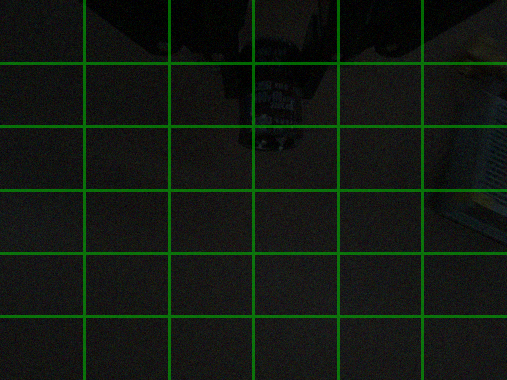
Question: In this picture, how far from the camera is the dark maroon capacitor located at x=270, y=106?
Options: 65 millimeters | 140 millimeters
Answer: 140 millimeters

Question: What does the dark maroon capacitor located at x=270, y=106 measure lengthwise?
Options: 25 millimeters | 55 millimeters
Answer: 55 millimeters

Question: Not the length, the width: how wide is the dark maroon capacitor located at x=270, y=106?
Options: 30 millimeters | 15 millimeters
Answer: 30 millimeters

